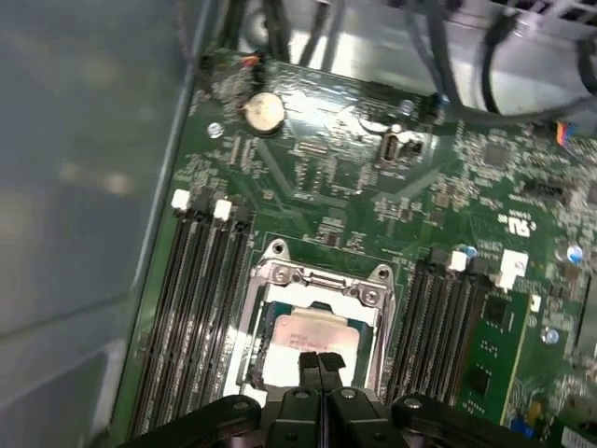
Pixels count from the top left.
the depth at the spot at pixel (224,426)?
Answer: 3.9 in.
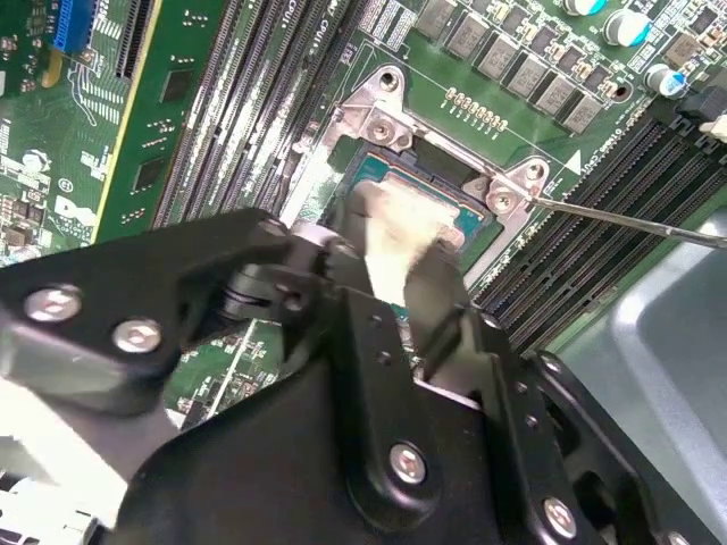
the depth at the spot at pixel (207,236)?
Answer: 3.7 in.
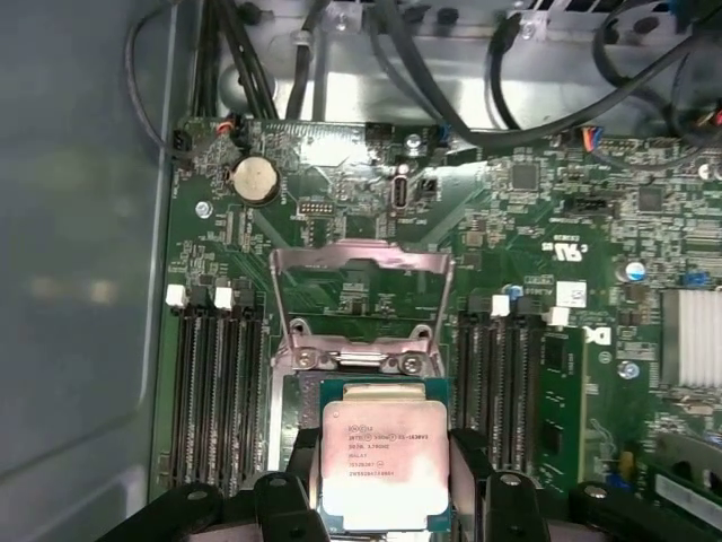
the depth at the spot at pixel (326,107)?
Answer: 8.8 in.
